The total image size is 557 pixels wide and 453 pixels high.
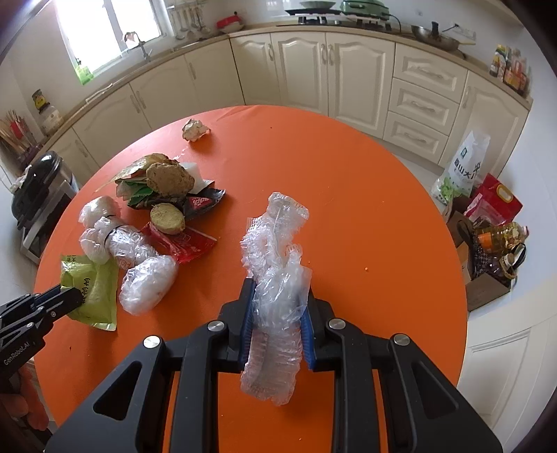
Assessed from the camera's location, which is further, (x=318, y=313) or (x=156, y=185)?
(x=156, y=185)

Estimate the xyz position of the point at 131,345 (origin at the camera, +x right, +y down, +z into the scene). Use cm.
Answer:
(-12.0, 9.9, 13.3)

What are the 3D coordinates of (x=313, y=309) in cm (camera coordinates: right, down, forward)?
(1.7, 3.5, 8.8)

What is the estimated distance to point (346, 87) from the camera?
3.455 feet

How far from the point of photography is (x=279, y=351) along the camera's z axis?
9.3cm

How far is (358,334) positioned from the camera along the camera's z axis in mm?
70

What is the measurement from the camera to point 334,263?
149 mm

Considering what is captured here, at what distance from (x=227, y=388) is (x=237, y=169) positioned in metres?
0.20

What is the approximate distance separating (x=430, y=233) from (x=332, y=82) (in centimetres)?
132.8

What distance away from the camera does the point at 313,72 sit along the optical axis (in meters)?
1.09

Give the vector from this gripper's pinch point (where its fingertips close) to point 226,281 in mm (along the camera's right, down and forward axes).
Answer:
(-36, 2, 27)

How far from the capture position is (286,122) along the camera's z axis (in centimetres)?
26.3

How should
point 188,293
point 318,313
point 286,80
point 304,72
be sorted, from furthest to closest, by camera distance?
point 286,80
point 304,72
point 188,293
point 318,313

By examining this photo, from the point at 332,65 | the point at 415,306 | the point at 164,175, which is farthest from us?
the point at 332,65

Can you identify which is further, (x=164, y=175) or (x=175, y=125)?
(x=175, y=125)

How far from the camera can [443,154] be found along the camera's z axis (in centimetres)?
92.9

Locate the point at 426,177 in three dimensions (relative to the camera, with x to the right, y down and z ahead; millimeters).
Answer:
(967, -323, 1075)

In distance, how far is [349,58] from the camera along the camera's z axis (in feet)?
2.86

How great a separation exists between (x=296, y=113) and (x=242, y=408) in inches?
13.12

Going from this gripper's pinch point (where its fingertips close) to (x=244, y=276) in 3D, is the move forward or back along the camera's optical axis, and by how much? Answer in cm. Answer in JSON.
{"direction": "forward", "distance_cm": 2.7}

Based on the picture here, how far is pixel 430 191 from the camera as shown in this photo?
101.6 centimetres

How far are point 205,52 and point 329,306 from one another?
1715mm

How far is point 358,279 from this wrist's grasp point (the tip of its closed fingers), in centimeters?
5.9

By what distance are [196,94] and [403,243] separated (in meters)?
1.62

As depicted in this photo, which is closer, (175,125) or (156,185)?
(156,185)

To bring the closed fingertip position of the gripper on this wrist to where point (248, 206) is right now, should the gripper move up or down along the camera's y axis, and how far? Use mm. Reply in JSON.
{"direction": "up", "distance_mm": 57}

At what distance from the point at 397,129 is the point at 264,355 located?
139.6 cm
